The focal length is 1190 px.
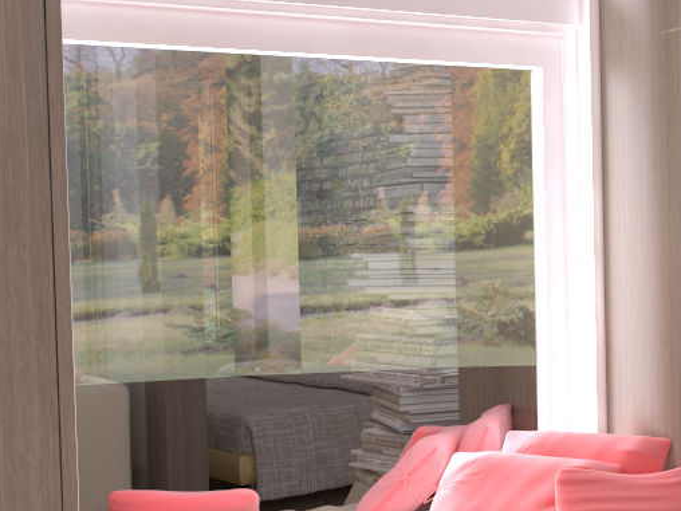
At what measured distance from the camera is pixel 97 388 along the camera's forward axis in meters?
2.65

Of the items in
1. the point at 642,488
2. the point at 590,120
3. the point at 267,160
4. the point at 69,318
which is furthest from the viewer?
the point at 590,120

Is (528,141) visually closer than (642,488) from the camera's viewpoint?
No

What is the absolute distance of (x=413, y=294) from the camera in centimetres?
293

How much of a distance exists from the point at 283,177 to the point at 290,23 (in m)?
0.36

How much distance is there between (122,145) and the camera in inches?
105

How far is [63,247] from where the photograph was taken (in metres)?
1.92

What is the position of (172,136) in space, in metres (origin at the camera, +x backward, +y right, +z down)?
(-2.71, -0.37, -0.26)

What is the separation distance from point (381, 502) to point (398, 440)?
0.15 m

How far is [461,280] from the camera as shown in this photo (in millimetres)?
2976

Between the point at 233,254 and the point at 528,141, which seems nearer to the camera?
the point at 233,254

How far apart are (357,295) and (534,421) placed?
60 cm

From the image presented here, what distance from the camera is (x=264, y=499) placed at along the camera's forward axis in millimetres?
2788

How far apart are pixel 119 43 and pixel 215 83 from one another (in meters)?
0.22

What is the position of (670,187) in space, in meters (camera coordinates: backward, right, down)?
(-2.72, 0.77, -0.16)

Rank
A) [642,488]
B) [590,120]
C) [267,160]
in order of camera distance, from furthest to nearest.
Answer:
[590,120]
[267,160]
[642,488]

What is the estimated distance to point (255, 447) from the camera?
9.11 ft

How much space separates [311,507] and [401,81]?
105 cm

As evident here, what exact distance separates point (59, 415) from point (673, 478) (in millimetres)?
1405

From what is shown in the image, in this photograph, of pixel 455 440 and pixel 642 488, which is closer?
pixel 642 488

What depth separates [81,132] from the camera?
2.64m

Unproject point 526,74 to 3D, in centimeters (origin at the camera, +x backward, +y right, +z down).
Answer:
(-305, 48, -47)

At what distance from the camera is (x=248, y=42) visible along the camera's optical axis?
9.05 feet
